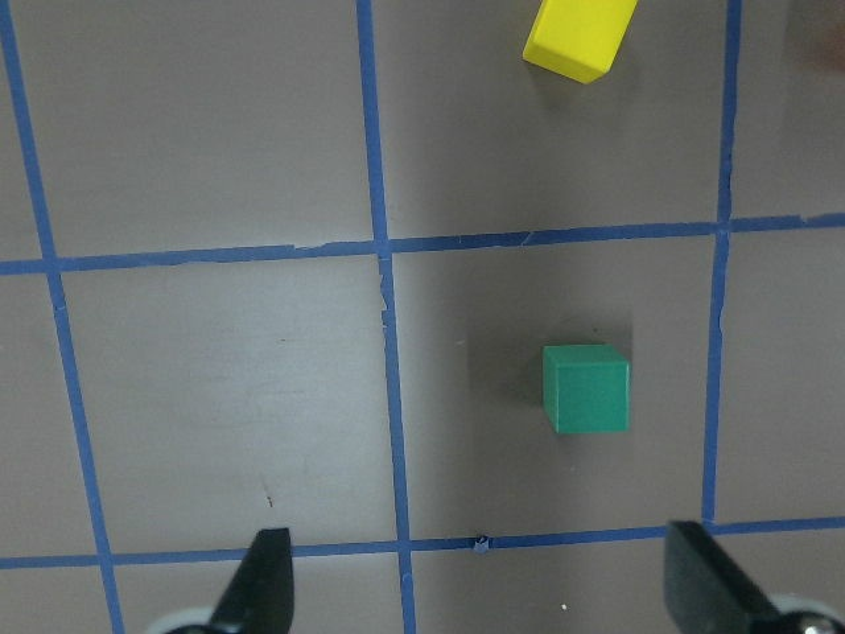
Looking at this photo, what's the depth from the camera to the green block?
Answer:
40.8 centimetres
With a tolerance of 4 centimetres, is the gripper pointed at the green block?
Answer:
nope
